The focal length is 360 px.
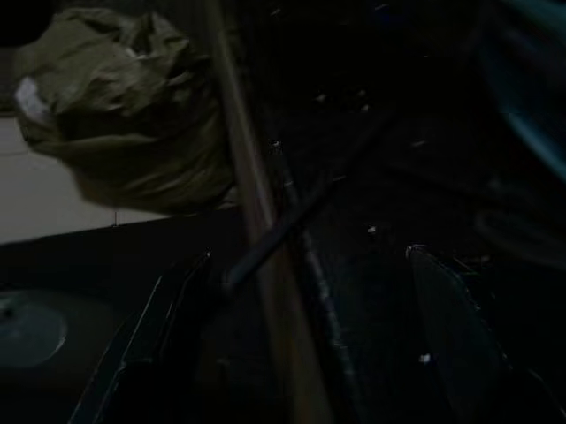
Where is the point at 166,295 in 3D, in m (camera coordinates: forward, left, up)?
(0.080, 0.026, -0.021)

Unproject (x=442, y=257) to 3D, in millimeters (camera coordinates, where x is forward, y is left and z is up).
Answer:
(93, -42, -14)

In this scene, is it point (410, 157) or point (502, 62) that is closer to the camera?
point (410, 157)

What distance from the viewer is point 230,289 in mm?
106

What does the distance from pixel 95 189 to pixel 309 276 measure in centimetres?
105.8

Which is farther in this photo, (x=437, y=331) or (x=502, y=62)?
(x=502, y=62)

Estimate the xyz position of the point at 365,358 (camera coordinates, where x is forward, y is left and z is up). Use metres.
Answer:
(0.110, -0.026, -0.049)

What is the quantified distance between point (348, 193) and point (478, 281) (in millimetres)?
73

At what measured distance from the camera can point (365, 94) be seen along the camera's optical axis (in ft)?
0.603

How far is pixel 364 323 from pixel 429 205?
0.193 feet

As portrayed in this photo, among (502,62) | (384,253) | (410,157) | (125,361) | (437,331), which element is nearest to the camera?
(125,361)

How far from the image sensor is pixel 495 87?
0.191 metres

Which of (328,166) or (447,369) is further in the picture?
(328,166)

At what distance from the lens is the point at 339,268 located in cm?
12.8

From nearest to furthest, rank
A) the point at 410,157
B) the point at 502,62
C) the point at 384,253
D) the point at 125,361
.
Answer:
the point at 125,361 → the point at 384,253 → the point at 410,157 → the point at 502,62

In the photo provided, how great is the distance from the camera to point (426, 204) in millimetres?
146

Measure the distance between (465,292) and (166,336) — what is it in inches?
2.53

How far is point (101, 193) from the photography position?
1.014 meters

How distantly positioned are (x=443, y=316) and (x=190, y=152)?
2.782 feet

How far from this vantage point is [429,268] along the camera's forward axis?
9.6cm

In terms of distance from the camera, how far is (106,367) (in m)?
0.064

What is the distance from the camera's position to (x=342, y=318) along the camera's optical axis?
0.386ft

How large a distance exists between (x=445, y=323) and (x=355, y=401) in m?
0.039
